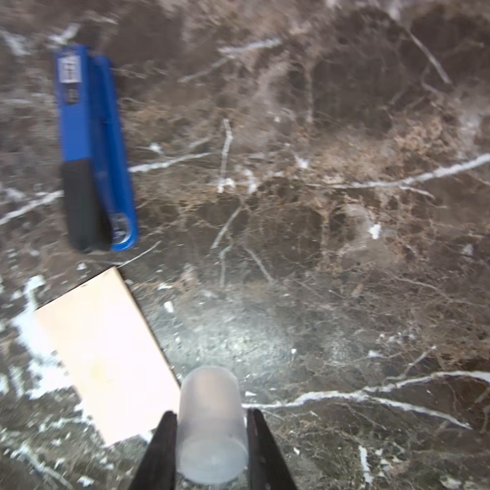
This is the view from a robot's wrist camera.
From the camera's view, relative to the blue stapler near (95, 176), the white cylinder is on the right.
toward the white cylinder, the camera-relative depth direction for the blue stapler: closer
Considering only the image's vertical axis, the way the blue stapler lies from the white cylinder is up.
